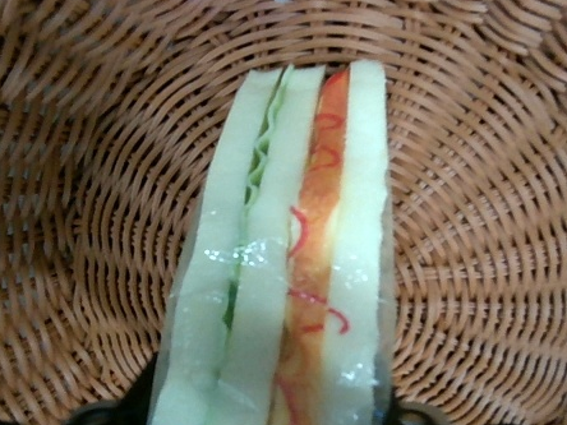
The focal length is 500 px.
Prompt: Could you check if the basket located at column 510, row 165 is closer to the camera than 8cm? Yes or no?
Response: no

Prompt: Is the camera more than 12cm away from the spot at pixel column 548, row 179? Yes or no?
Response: yes

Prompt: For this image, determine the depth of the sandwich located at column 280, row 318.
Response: 11.7cm

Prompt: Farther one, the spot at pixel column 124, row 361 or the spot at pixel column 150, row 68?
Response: the spot at pixel column 124, row 361

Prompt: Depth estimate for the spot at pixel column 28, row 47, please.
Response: 15.8cm

